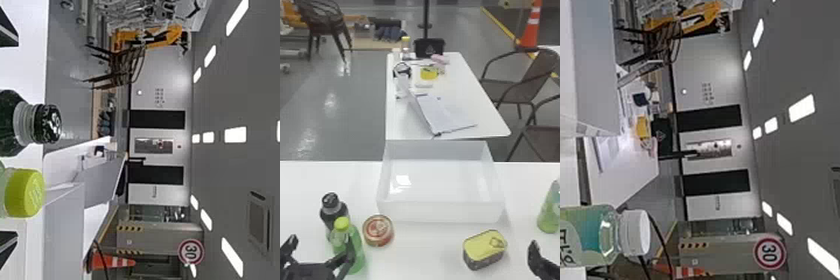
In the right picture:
Find the real distance, not the image one, between the spot at (828, 204) and the white cap @ (635, 232).
1: 4.44 m
2: 8.30 m
3: 15.53 m
1: 4.44 m
Find the real distance, not the image one, between the spot at (827, 118) and the spot at (625, 122).
1: 1.78 m
2: 0.93 m
3: 3.44 m
3: 3.44 m
Find the real distance, not the image one, between the spot at (823, 69) and the spot at (838, 89).
1: 0.72 m
2: 1.13 m
3: 0.46 m
3: 0.46 m
Find the real distance, not the image one, between the spot at (632, 0) and the spot at (567, 55).
1: 4.82 m
2: 7.78 m
1: 4.82 m
What's the depth to the spot at (827, 118)?
1: 2.27 m
2: 4.05 m
2: 4.05 m
Which is at a greater distance from the camera, the spot at (632, 0) or the white cap @ (635, 232)?
1: the spot at (632, 0)
2: the white cap @ (635, 232)
1: the spot at (632, 0)
What's the camera's distance to the spot at (823, 69)?
1: 1.11 m
2: 4.04 m
3: 2.12 m
4: 0.58 m
2: 4.04 m
Between the spot at (567, 55) and the spot at (828, 204), what's closest to the camera?
1: the spot at (828, 204)
2: the spot at (567, 55)
2: the spot at (567, 55)
